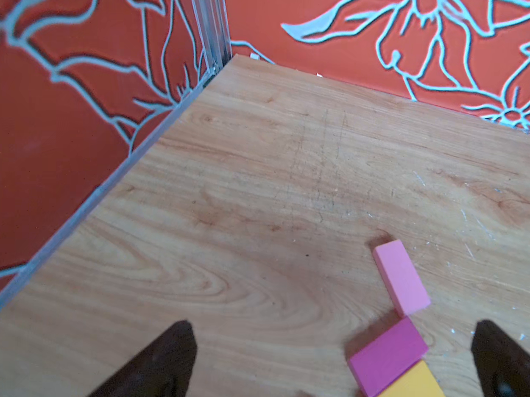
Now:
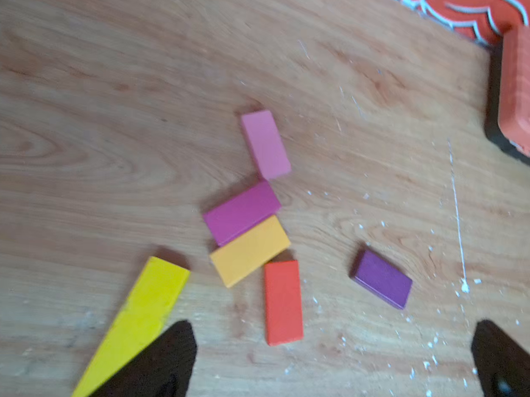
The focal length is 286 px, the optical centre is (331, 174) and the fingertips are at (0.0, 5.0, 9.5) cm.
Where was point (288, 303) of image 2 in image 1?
out of view
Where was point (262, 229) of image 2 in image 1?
[412, 379]
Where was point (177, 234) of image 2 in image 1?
[323, 381]
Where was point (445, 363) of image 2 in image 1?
out of view
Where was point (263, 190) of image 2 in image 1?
[406, 329]
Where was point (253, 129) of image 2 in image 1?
[387, 260]
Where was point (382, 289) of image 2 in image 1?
out of view
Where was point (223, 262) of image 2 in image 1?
out of view
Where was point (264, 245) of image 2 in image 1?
out of view
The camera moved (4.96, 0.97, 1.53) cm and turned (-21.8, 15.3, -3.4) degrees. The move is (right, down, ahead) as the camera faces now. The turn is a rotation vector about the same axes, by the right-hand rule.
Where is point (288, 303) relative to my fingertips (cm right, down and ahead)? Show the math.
Same point in image 1: out of view, so can't triangulate
Depth by eye: about 23.6 cm
Right of the camera: about -3.5 cm
Down from the camera: about 10.0 cm
From the fingertips = (right, down, depth) - fingertips = (-3.5, 10.0, 23.6) - (0.0, 5.0, 9.5) = (-3.5, 5.0, 14.1) cm
Between the fingers? no
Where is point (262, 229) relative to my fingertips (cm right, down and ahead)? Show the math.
Same point in image 1: (412, 379)
Lens distortion: small
With the camera's turn undone = (412, 379) rotated by (21.8, -15.3, 3.4) degrees = (319, 242)
Parallax in x = 319 - 262 = 57 px
Pixels from centre = 319 - 331 = -12 px
Depth = (focal length * move right - pixels from centre * move ahead) / parallax = (286 * 4.96 - (-12) * 1.53) / 57 = (1418.56 - (-18.36)) / 57 = 1436.92 / 57 = 25.2 cm
Right of the camera: about -6.1 cm
Down from the camera: about 4.6 cm
From the fingertips = (right, down, depth) - fingertips = (-6.1, 4.6, 25.2) - (0.0, 5.0, 9.5) = (-6.1, -0.4, 15.7) cm
Between the fingers? no
